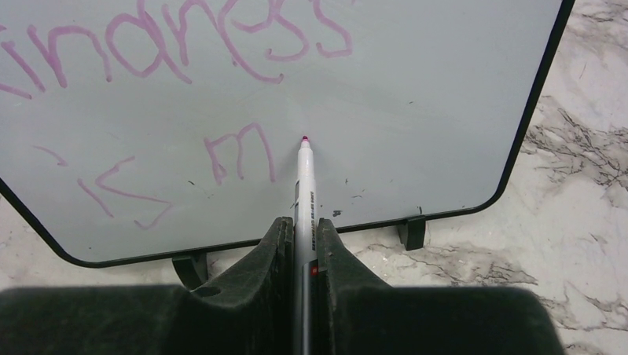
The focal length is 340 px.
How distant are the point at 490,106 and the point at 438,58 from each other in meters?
0.045

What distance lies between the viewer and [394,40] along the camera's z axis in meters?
0.159

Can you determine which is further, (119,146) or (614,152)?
(614,152)

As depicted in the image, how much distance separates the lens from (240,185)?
20.4 cm

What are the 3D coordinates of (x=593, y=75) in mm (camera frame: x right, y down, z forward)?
(257, -94, 307)

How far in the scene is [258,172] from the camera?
0.655ft

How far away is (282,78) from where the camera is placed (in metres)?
0.166

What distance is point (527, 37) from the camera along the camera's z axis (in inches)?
6.39

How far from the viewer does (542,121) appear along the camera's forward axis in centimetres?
29.4

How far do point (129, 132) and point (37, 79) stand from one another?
42 millimetres

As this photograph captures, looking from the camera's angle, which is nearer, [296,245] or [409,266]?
[296,245]

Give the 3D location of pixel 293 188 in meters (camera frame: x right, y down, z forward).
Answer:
(-0.012, 0.007, 0.209)

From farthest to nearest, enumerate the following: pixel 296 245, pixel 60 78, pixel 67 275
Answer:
pixel 67 275, pixel 60 78, pixel 296 245

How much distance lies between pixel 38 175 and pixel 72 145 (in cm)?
3.0

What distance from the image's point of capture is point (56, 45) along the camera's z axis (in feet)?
0.480

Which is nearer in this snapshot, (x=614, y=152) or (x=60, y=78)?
(x=60, y=78)

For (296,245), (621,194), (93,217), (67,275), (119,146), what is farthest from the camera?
(621,194)

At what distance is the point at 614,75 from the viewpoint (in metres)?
0.308

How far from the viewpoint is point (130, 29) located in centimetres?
14.5

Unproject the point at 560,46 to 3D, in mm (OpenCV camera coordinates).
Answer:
(231, -122, 314)

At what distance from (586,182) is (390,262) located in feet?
0.605

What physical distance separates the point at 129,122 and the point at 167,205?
0.188ft

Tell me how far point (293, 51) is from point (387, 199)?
4.46 inches
